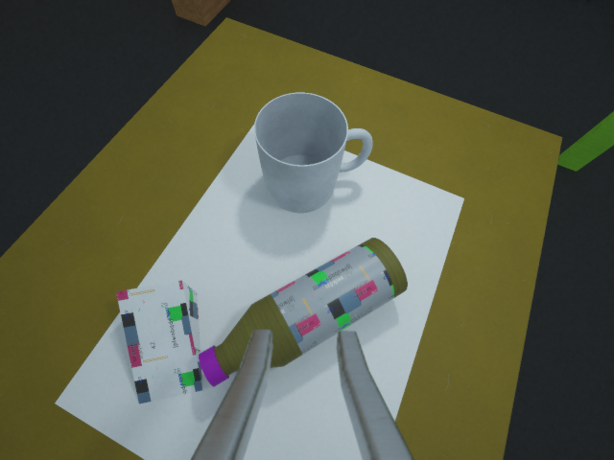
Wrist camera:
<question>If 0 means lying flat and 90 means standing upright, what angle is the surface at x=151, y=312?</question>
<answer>27°.</answer>
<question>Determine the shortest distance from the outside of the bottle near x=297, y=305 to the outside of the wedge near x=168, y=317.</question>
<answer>1.1cm.</answer>
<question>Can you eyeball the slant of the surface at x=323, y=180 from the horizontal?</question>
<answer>89°.</answer>
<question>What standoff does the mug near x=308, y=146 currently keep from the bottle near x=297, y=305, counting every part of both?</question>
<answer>6.6cm.</answer>
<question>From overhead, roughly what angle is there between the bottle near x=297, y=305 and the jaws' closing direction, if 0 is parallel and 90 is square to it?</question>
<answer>31°.</answer>
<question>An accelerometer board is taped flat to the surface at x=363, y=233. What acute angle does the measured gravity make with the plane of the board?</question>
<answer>90°.</answer>
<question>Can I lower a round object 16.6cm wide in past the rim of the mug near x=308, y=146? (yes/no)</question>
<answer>No.</answer>
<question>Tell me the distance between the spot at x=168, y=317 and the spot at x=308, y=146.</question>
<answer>23.9cm.</answer>
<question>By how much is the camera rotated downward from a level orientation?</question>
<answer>66°.</answer>
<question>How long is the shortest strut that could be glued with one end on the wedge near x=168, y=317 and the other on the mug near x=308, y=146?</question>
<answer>12.6cm.</answer>
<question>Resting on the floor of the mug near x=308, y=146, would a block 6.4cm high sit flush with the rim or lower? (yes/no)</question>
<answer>Yes.</answer>
